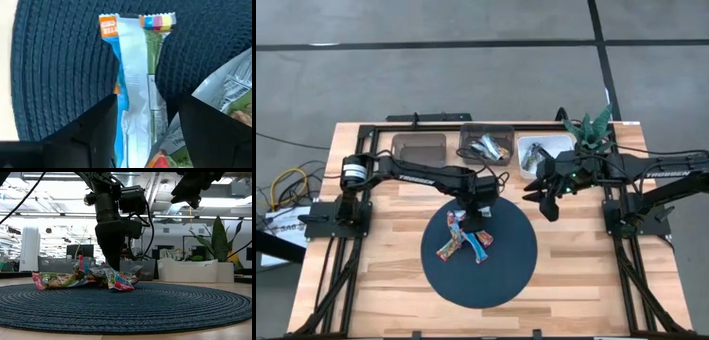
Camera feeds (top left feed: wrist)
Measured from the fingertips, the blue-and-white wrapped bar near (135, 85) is 0.012 m away.
